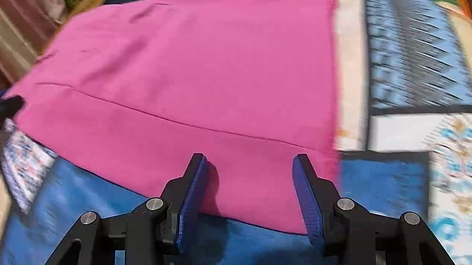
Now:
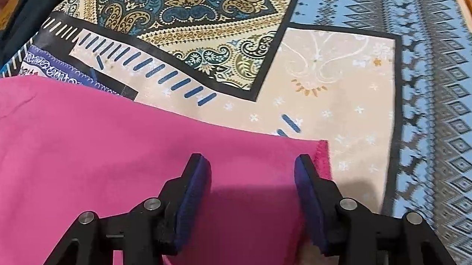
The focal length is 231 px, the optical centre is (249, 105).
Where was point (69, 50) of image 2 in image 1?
out of view
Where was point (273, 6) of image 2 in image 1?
out of view
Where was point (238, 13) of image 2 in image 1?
out of view
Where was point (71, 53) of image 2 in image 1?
out of view
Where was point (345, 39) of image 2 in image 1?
out of view
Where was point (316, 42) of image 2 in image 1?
out of view
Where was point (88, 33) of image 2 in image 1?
out of view
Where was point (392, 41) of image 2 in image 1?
out of view
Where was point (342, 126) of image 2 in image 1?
out of view
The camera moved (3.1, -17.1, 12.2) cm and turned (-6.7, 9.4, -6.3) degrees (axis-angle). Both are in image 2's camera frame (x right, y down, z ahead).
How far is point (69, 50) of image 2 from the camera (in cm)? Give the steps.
Match in image 1: out of view, so can't triangulate
Estimated depth ≈ 14.4 cm
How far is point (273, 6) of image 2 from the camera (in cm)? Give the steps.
Match in image 1: out of view, so can't triangulate
Estimated depth ≈ 19.4 cm
